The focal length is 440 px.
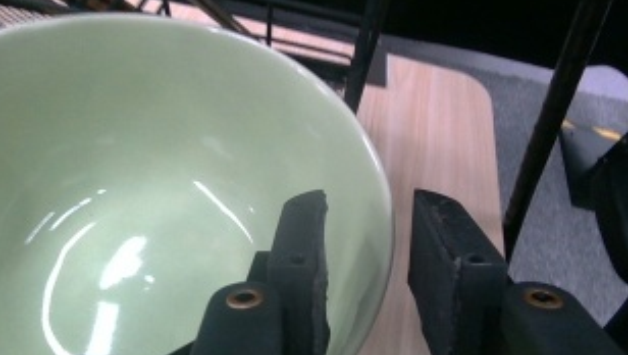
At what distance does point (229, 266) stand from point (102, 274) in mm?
47

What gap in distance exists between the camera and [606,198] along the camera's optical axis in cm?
23.2

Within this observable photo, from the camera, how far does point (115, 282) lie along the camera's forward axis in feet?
0.552

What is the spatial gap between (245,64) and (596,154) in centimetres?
135.5

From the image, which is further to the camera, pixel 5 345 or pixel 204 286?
pixel 204 286

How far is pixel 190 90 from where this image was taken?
0.163m

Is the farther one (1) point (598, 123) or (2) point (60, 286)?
(1) point (598, 123)

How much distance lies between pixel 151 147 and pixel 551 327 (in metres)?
0.152

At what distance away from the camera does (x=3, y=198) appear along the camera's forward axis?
0.146m

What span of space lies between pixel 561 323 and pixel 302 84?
3.83 inches

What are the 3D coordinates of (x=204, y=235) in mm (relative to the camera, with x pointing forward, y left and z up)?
(178, 44, -24)

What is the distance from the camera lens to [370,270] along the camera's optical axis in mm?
95

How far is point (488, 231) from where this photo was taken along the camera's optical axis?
24.3 centimetres

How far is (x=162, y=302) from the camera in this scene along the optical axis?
17.0 cm

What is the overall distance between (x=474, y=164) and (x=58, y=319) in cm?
23.2

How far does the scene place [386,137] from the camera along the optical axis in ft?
0.908

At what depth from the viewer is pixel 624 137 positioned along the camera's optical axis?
3.760 ft

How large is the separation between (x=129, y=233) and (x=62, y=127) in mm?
46

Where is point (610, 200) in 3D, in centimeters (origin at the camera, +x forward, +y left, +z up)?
(22.8, -15.8, -1.2)

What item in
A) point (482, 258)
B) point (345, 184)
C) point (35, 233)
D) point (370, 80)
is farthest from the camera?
point (370, 80)

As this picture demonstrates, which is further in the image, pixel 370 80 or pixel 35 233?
pixel 370 80

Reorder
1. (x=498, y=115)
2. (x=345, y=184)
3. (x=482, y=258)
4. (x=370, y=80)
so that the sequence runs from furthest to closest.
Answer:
(x=498, y=115) > (x=370, y=80) > (x=345, y=184) > (x=482, y=258)

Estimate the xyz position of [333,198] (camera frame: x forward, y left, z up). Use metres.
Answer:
(0.135, -0.006, -0.007)
